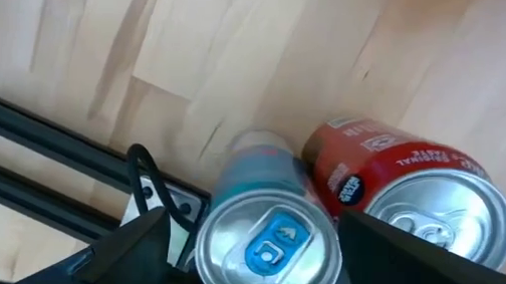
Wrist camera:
In the eye-in-hand camera, the up/down gap between the gripper's aim and the silver-teal can @ x=267, y=245 is 1.2 cm down.
Projected onto the approach axis, the distance from the fingertips to the silver-teal can @ x=267, y=245 comes to 0.5 cm.
Seen from the wrist camera, the silver-teal can @ x=267, y=245 is offset from the fingertips by 0.9 cm right.
